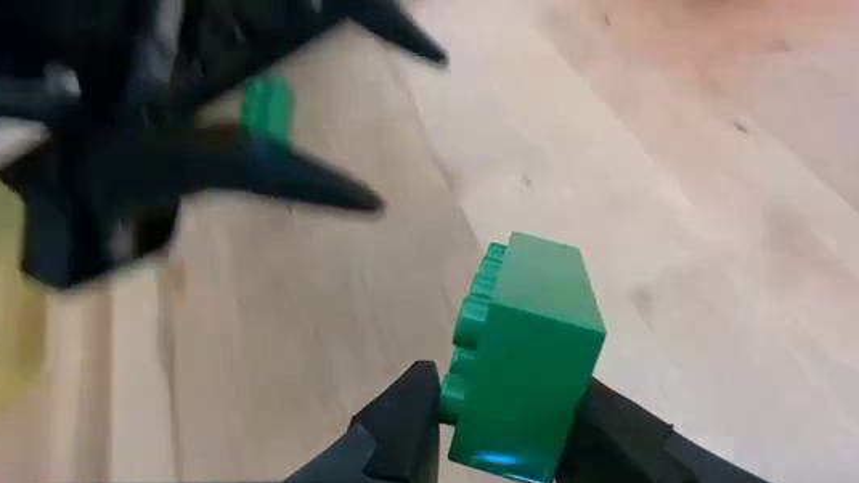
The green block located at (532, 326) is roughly 0.9 inches across.
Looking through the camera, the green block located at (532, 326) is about 3.3 inches away.
